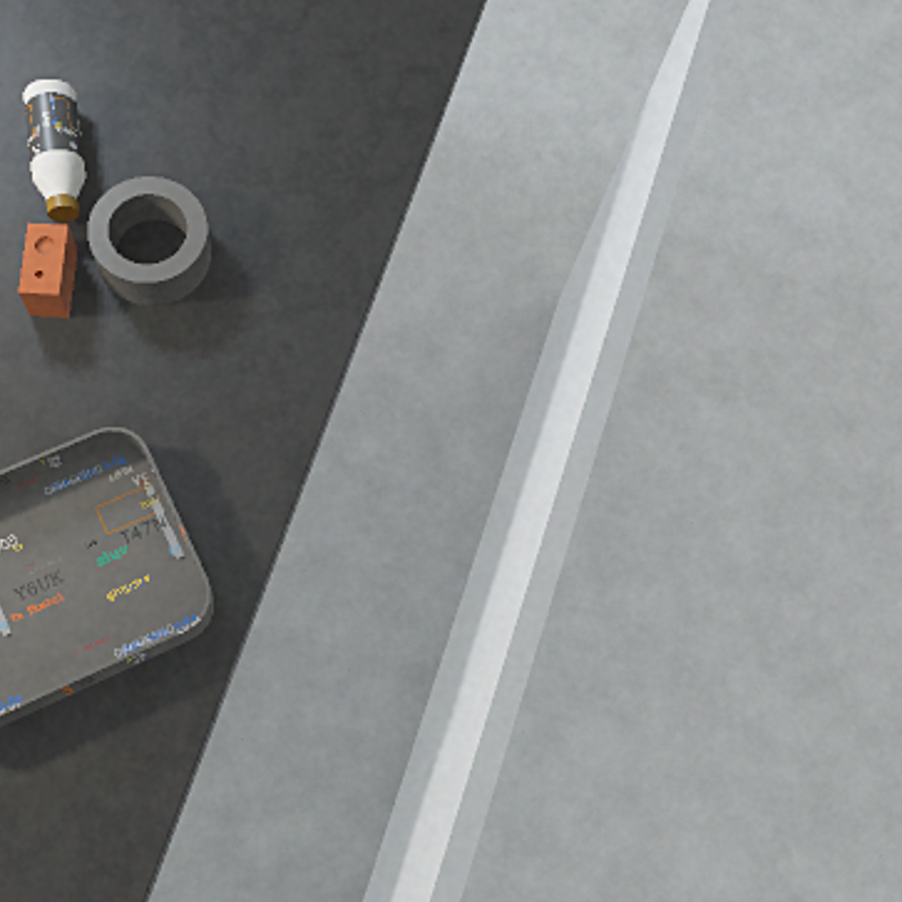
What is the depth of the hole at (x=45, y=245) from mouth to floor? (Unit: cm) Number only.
0.4

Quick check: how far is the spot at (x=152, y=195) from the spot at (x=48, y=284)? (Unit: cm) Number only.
13.6

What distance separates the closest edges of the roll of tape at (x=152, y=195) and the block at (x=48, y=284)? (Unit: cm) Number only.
1.9

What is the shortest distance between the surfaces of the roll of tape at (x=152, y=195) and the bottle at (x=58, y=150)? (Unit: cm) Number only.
2.1

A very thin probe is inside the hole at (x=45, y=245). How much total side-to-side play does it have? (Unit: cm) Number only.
1.9

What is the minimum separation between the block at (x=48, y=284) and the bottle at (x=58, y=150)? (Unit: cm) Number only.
2.2

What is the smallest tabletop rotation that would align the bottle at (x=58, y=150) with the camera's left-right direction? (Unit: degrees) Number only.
79

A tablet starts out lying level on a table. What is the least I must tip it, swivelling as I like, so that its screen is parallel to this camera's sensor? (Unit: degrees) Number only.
21

